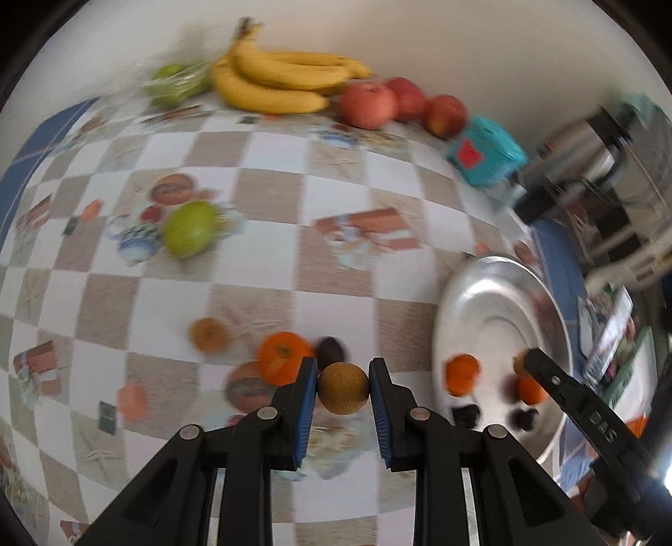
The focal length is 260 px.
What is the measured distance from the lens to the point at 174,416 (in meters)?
0.136

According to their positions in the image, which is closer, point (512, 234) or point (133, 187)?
point (133, 187)

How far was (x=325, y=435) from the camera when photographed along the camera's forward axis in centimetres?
15.8

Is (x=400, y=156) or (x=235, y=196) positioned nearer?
(x=235, y=196)

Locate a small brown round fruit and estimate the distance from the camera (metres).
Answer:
[343,389], 0.105 metres

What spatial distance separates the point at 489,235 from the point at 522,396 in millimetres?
201

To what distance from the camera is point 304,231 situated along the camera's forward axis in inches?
8.70

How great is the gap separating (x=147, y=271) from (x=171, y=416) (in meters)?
0.116

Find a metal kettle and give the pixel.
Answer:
(589, 143)

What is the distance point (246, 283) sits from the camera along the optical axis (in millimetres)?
191

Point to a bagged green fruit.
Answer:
(176,84)

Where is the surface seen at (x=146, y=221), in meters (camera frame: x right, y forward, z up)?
(-0.174, 0.189, 0.051)

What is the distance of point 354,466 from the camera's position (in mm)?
152

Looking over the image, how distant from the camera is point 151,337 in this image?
154 mm

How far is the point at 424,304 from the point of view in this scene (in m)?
0.222

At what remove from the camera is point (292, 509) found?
12.6cm

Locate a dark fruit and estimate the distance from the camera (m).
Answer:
(330, 349), 0.165 m

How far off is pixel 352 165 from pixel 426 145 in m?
0.150

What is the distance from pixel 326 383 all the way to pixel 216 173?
0.725ft

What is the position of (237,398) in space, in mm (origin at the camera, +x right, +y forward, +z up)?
(-69, 155, -85)

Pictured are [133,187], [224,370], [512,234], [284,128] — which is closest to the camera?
[224,370]
